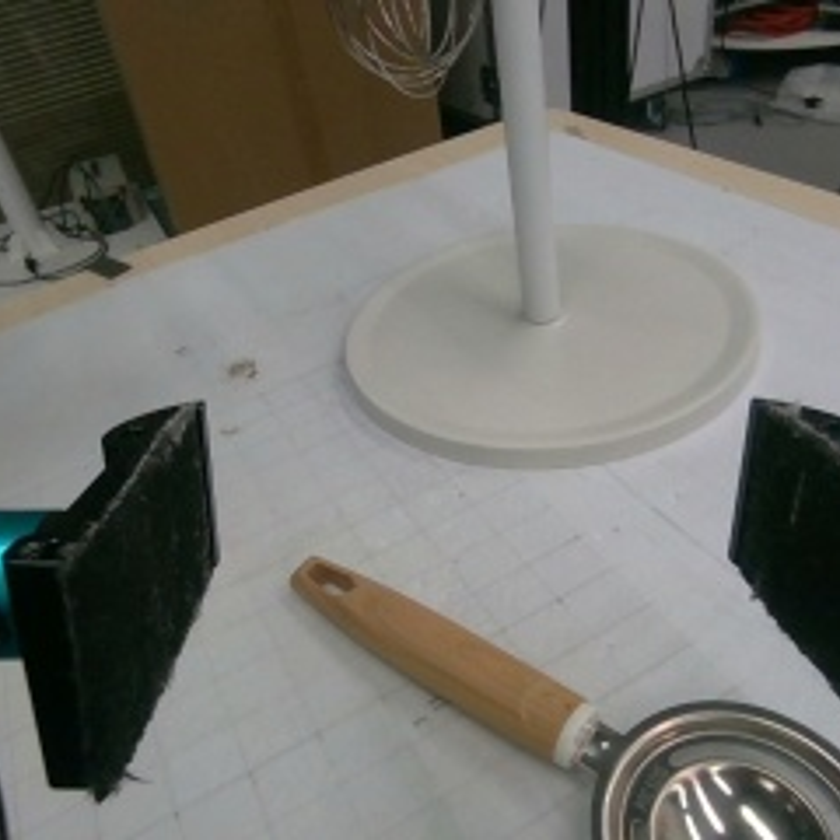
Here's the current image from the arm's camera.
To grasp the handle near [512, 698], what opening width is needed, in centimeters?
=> 2.2 centimeters or so.
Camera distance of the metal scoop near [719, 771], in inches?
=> Maybe 8.0 inches.
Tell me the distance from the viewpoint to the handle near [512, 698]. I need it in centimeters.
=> Estimated at 22.0 centimeters.
